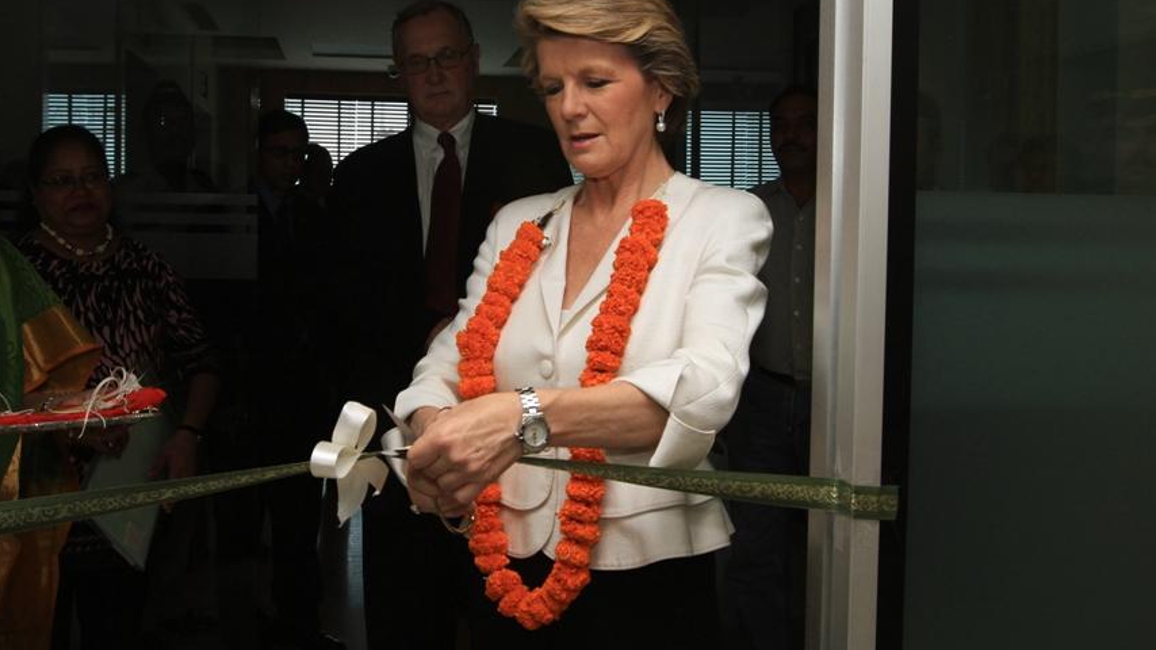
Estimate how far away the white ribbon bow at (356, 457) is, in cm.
179.7
